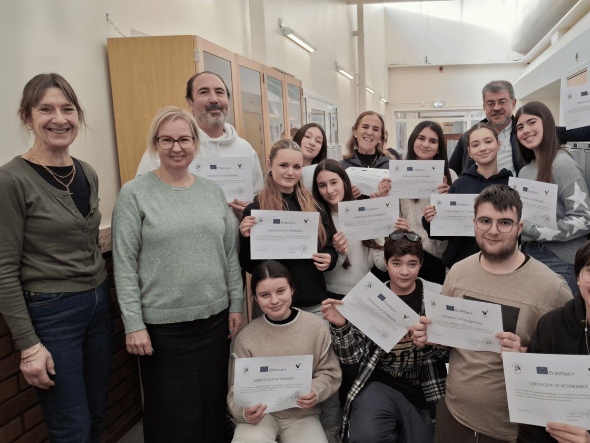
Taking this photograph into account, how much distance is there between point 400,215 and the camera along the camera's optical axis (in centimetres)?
269

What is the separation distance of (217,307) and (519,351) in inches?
50.1

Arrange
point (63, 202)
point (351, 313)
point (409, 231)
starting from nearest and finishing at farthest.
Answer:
point (63, 202) < point (351, 313) < point (409, 231)

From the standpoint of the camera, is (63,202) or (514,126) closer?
(63,202)

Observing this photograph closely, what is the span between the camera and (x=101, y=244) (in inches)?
97.0

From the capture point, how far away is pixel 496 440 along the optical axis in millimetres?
1715

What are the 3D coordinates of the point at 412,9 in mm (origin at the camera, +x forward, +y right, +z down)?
(14714, 4056, -7283)

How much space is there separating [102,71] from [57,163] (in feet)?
3.87

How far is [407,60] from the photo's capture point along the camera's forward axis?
14.9 metres

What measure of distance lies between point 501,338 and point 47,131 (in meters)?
1.90

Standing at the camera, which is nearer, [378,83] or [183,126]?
[183,126]

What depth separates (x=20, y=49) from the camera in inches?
81.7

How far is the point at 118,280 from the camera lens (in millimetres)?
1848

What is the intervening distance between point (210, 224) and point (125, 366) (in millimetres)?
1422

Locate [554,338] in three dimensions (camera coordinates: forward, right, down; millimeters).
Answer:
(1513, 925, 417)

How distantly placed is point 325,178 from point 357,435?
4.49 ft

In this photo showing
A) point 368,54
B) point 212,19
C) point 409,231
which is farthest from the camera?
point 368,54

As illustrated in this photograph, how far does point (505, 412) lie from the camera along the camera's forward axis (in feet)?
5.59

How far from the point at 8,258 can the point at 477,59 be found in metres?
15.7

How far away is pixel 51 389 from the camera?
5.51 feet

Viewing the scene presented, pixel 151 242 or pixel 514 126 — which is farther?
pixel 514 126

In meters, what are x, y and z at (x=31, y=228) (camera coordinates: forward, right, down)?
(1.60, -0.97, 0.03)

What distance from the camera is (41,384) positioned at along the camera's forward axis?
5.33ft
